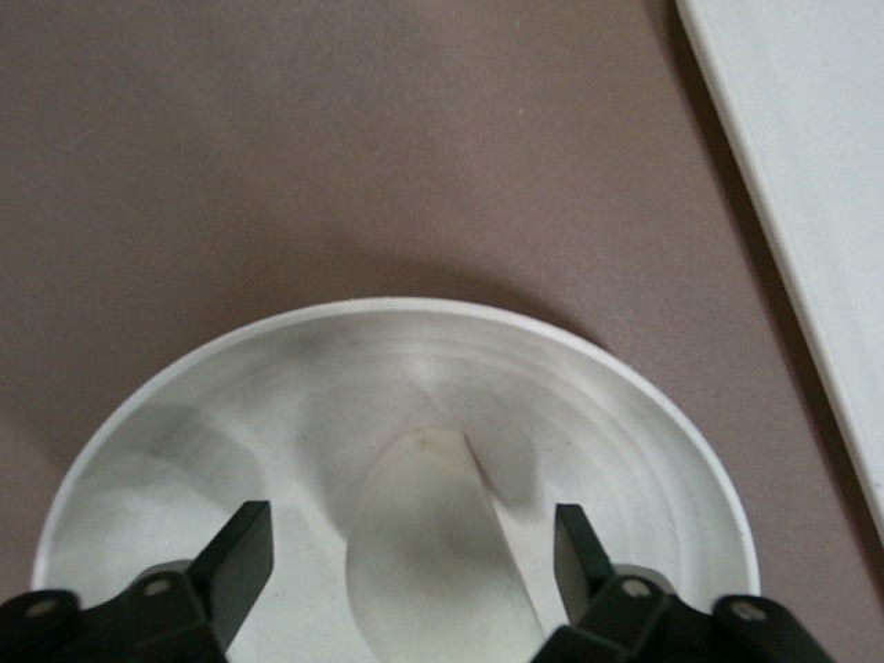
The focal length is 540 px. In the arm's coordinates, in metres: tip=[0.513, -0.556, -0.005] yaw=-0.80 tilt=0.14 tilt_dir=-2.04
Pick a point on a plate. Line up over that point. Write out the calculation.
Plate: pixel (347, 359)
Where the gripper would land: (412, 539)
Error right in the image ≈ -0.016 m
Error up in the image ≈ 0.059 m
Image right, in the arm's axes = (cos(yaw), sin(yaw)) = (cos(-0.80), sin(-0.80)) = (0.697, -0.717)
Image up, in the arm's axes = (-sin(yaw), cos(yaw)) = (0.717, 0.697)
Move = error right × image right + error up × image up = -0.016 × (0.697, -0.717) + 0.059 × (0.717, 0.697) = (0.031, 0.053) m
New position = tip + move = (0.513, -0.556) + (0.031, 0.053) = (0.544, -0.503) m
Length of the move = √(0.031² + 0.053²) = 0.061 m
Lined up to begin with (within 0.02 m)? 0.061 ≥ 0.02, so no
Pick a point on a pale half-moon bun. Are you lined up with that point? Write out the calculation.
Pale half-moon bun: pixel (430, 554)
Where the gripper would land: (412, 539)
Error right in the image ≈ 0.005 m
Error up in the image ≈ 0.016 m (measured parallel to the ground, though from here the point appears below the landing spot)
Image right, in the arm's axes = (cos(yaw), sin(yaw)) = (cos(-0.80), sin(-0.80)) = (0.697, -0.717)
Image up, in the arm's axes = (-sin(yaw), cos(yaw)) = (0.717, 0.697)
Move = error right × image right + error up × image up = 0.005 × (0.697, -0.717) + 0.016 × (0.717, 0.697) = (0.015, 0.008) m
New position = tip + move = (0.513, -0.556) + (0.015, 0.008) = (0.528, -0.548) m
Length of the move = √(0.015² + 0.008²) = 0.017 m
Lined up (within 0.02 m)? 0.017 < 0.02, so yes
